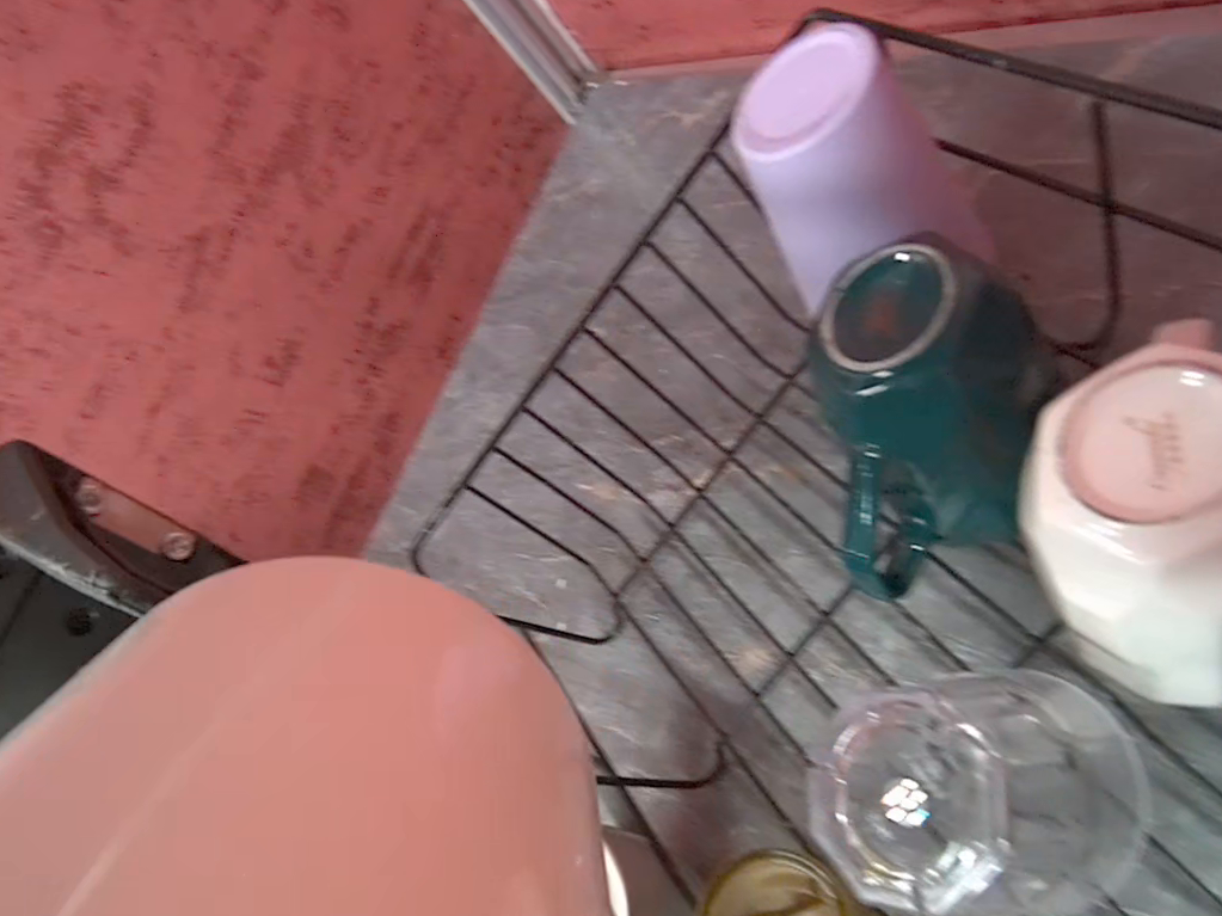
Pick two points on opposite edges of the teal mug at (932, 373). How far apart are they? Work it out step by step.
Physical span ≈ 11.9 cm
Edge pixels: (909, 238), (962, 542)
Span in pixels = √((962 - 909)² + (542 - 238)²) = 309 px
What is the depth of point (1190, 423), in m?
0.21
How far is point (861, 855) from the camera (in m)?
0.26
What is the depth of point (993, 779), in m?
0.23
